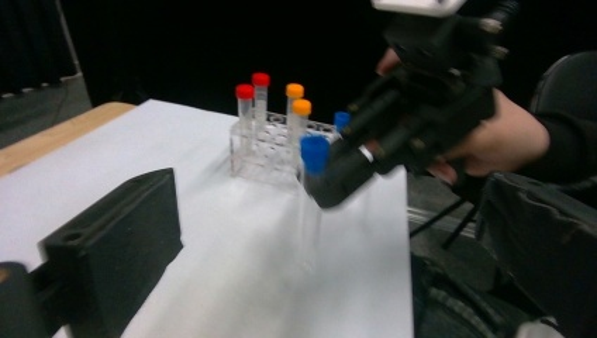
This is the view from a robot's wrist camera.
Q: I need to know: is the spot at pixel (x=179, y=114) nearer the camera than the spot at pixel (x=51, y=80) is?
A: Yes
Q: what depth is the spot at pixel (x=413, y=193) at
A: Roughly 1.358 meters
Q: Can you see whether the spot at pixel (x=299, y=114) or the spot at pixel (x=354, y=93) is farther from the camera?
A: The spot at pixel (x=354, y=93)
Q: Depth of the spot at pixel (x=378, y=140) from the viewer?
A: Roughly 0.220 meters
